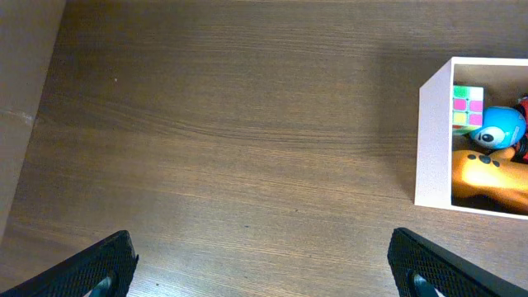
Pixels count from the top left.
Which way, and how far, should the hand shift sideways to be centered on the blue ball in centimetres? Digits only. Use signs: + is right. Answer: +31.1
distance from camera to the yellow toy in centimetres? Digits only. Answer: 33.1
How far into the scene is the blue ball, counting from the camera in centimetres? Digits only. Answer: 34.9
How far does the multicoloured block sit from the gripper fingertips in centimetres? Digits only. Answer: 39.9
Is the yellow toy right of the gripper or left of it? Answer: right
